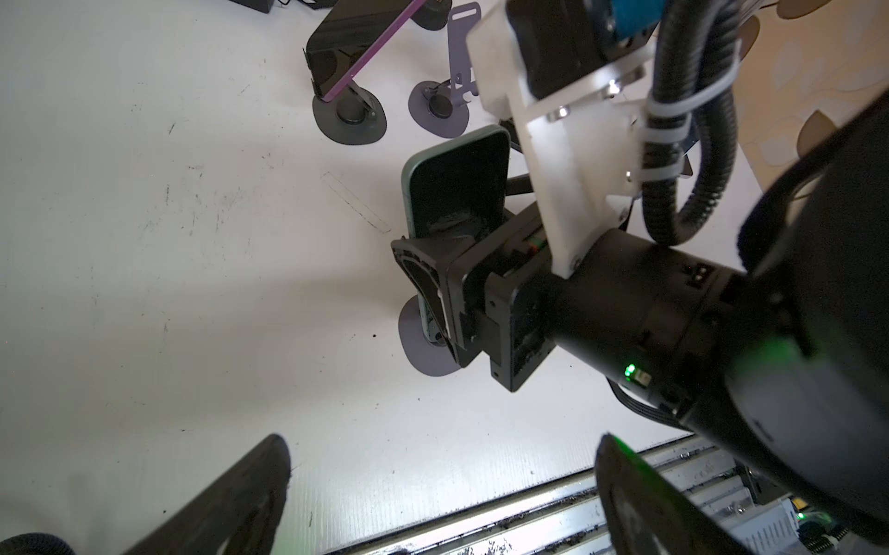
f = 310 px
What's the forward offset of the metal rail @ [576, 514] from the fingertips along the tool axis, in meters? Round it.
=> In the pointing direction, the distance still to close between the jaws and the metal rail @ [576, 514] is 0.11m.
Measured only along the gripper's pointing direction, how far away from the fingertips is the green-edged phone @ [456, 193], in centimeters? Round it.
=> Moving straight along its axis, the tool tip reaches the level of the green-edged phone @ [456, 193] after 12cm.
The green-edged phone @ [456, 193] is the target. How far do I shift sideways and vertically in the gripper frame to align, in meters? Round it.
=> To line the gripper up with the green-edged phone @ [456, 193] in its own frame, it should move 0.01m right and 0.05m up.
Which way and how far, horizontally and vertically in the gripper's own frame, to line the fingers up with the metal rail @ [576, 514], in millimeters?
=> To line the gripper up with the metal rail @ [576, 514] in its own frame, it should move 133mm right and 245mm down.
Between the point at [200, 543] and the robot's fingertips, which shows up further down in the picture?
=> In the picture, the point at [200, 543] appears further down.
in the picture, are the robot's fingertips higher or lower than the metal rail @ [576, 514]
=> The robot's fingertips are higher in the picture.
